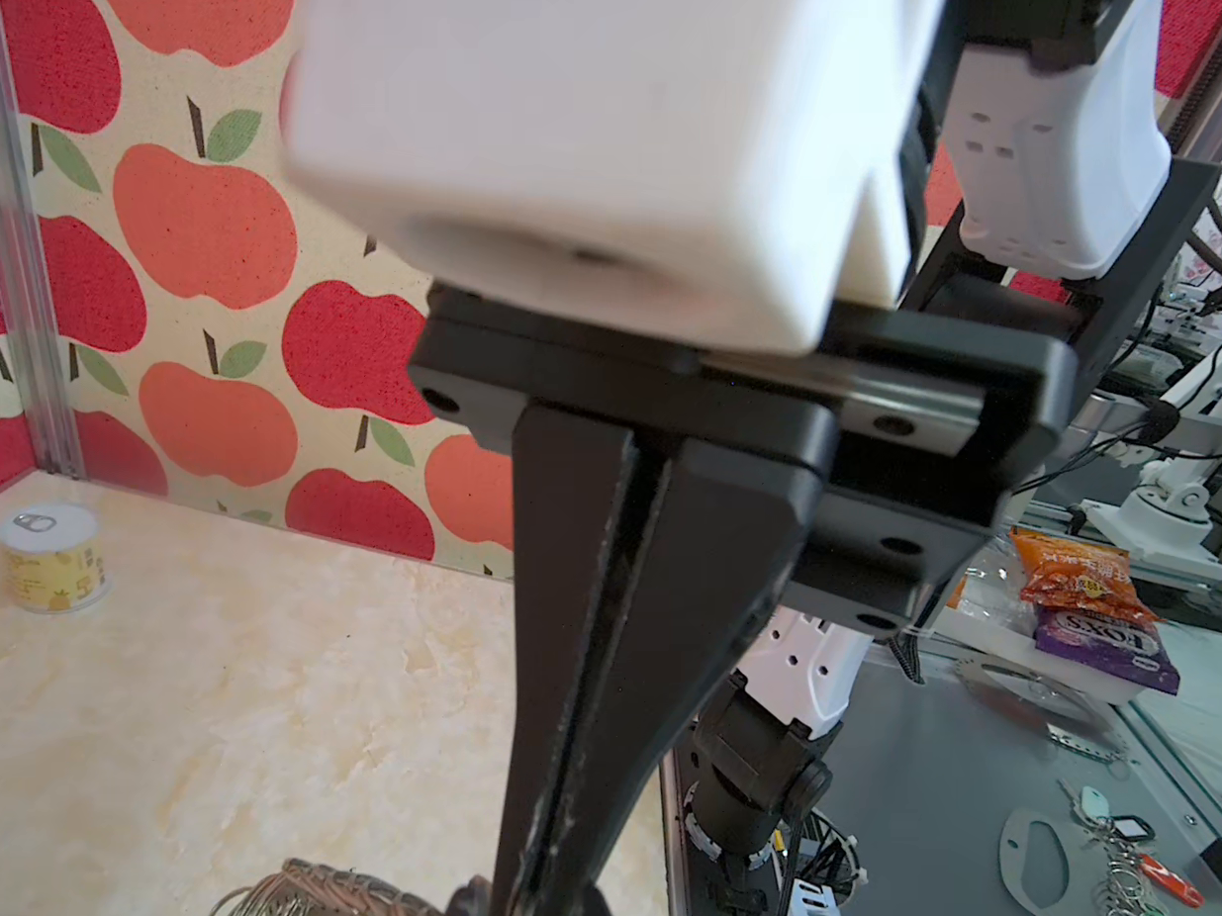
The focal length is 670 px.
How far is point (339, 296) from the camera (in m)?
0.68
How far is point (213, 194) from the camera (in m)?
0.65
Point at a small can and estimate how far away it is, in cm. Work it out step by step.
Position in the image: (50, 537)
Edges: (44, 505), (62, 611)
Size in pixels = √((62 − 44)² + (611 − 505)²) = 108 px
True size ≈ 9.0 cm
Distance = focal length × true size / size in pixels = 670 × 9.0 / 108 = 55.8 cm
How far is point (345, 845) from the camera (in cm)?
46.7
